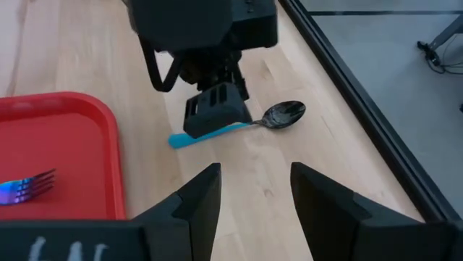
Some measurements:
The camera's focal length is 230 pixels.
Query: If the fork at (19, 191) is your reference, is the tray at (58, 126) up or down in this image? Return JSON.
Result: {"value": "up"}
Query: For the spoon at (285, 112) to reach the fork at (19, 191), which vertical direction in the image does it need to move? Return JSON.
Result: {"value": "down"}
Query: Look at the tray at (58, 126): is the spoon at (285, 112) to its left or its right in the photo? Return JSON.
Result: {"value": "right"}
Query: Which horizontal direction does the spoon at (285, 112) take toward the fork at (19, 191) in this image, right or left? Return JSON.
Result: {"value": "left"}
